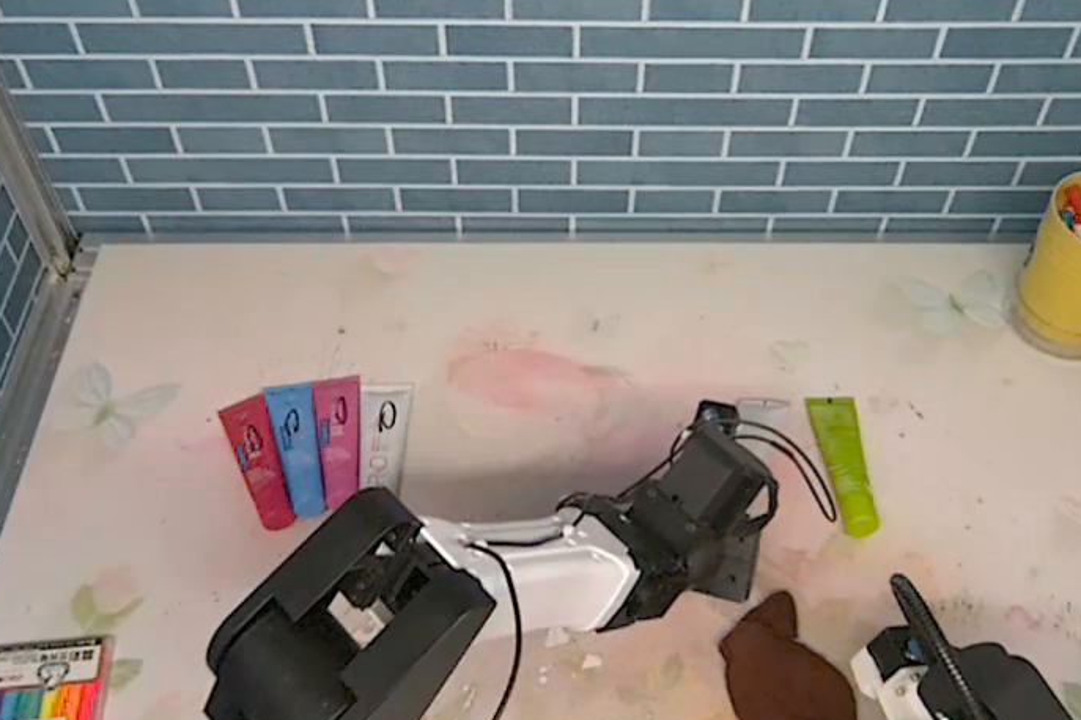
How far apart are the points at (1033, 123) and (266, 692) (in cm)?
95.0
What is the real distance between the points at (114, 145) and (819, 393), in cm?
74.6
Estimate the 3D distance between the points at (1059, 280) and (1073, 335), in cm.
8.0
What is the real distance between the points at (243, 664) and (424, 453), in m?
0.520
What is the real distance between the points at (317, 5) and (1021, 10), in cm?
64.2
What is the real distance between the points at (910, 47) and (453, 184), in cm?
47.7
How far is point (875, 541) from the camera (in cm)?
100.0
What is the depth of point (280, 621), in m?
0.564
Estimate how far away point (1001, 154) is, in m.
1.188
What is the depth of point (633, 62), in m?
1.098
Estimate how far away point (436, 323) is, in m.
1.166
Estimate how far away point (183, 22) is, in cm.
106.7
